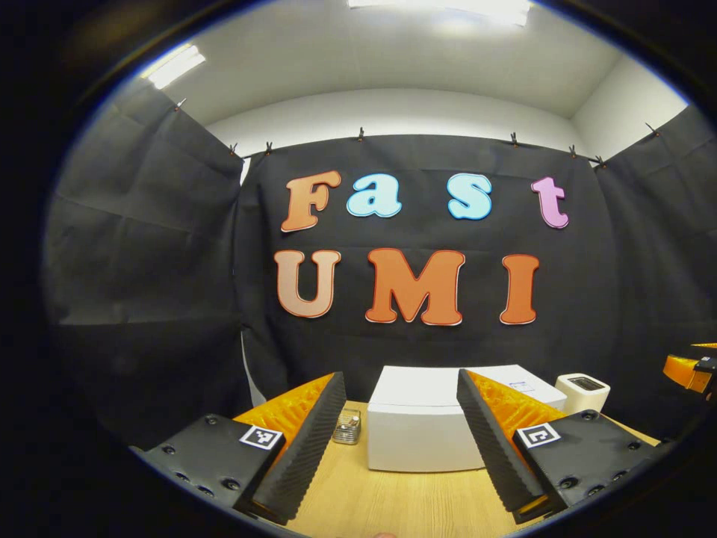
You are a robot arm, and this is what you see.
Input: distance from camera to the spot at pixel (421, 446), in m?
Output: Close to 0.336m.
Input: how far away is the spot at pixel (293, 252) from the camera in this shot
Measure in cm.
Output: It's 102.9cm away.
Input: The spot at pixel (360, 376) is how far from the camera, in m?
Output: Close to 0.879m.
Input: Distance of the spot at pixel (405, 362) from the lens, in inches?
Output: It's 32.9in away.
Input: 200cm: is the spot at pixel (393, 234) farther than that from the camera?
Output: no
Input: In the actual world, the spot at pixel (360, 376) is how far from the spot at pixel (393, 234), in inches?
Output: The distance is about 26.2in.
